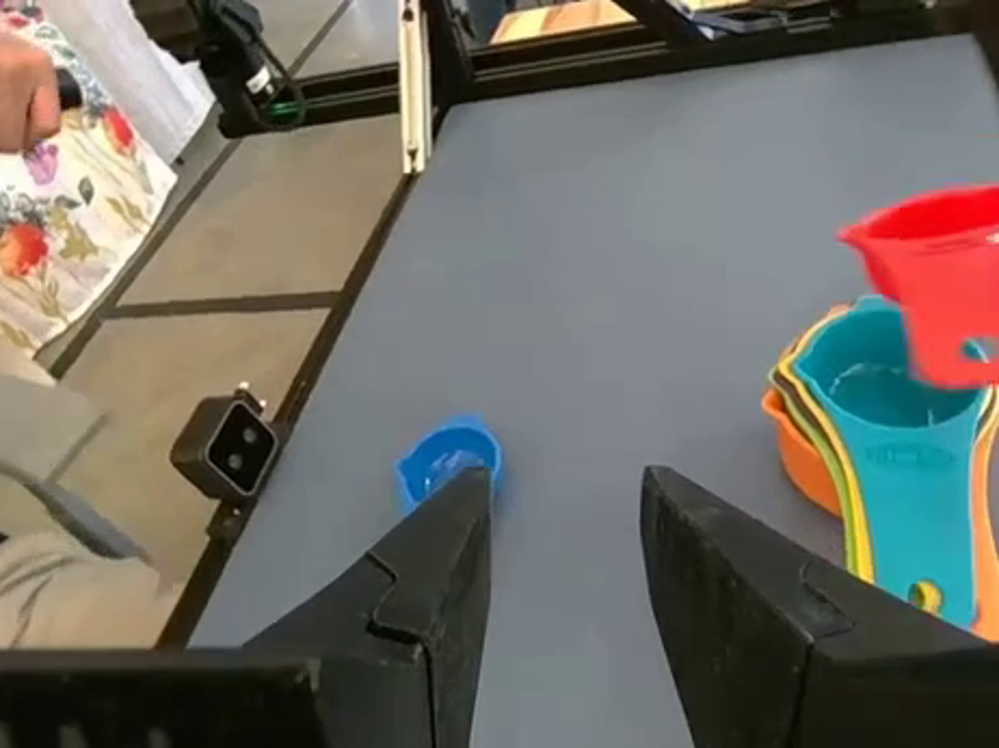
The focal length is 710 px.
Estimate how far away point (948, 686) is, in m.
0.045
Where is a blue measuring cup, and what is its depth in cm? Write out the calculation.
Position in the image: (911, 435)
Opposite edges: (860, 299), (977, 597)
Apparent size = √((977 - 860)² + (597 - 299)²) = 320 px
Real size ≈ 12.8 cm
Depth = focal length · real size / apparent size = 710 · 12.8 / 320 = 28.4 cm
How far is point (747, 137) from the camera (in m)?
0.556
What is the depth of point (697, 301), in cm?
44.9
